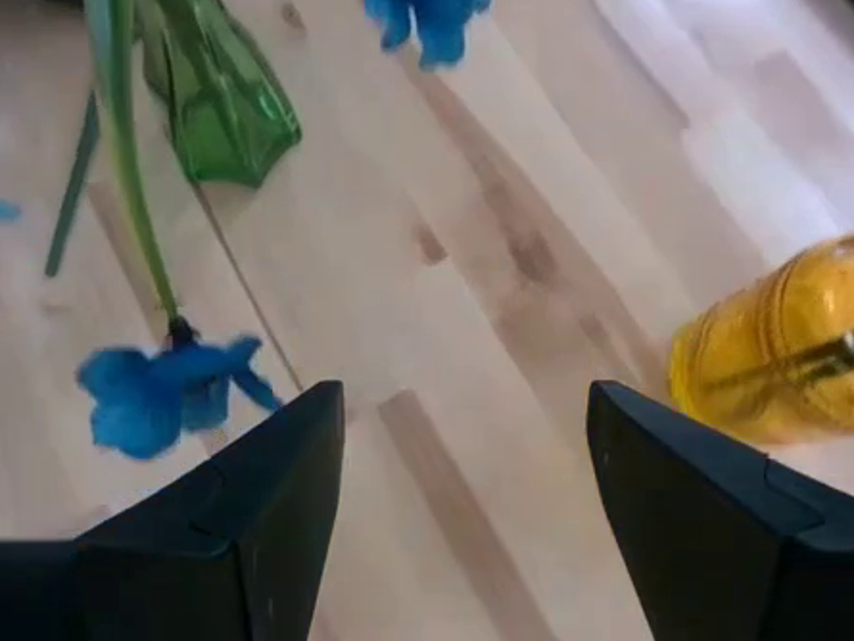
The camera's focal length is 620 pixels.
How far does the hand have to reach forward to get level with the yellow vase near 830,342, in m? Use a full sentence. The axial distance from the jaws to the yellow vase near 830,342 is 0.081 metres.
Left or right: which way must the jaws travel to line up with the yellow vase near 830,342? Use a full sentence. With the gripper as reference, the yellow vase near 830,342 sits to the right.
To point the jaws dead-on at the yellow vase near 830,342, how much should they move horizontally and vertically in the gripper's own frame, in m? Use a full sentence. In the gripper's frame, pointing the fingers straight at the yellow vase near 830,342 calls for a shift of 0.117 metres right and 0.023 metres down.
